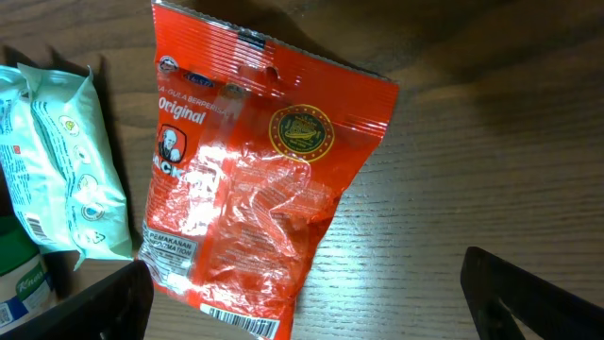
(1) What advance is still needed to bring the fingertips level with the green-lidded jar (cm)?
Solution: 8.3
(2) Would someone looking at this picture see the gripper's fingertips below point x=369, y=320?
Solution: no
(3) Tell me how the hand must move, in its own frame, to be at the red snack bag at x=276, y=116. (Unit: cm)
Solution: 1.1 left, 3.6 up, 6.1 forward
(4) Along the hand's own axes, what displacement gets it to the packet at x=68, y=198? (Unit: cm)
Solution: 14.5 left, 2.5 down, 9.2 forward
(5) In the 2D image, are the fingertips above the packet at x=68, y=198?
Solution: no
